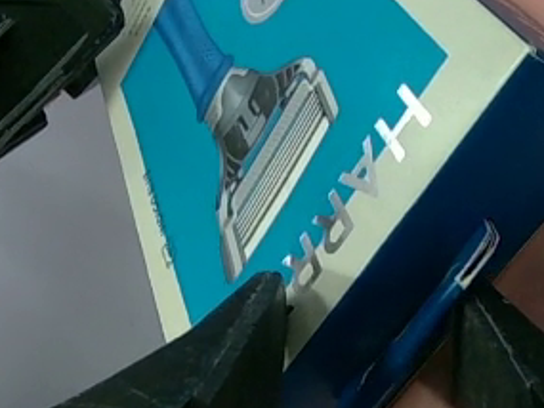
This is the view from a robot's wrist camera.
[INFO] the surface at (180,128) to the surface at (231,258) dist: 5.6 cm.
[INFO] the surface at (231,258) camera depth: 17.6 cm.
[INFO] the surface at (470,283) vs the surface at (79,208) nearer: The surface at (470,283).
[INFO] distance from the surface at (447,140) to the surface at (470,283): 2.7 cm.
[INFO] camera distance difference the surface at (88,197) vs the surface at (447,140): 64.5 cm.
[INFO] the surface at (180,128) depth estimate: 21.8 cm.
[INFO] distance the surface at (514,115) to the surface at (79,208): 68.5 cm.
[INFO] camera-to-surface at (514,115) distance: 12.1 cm.
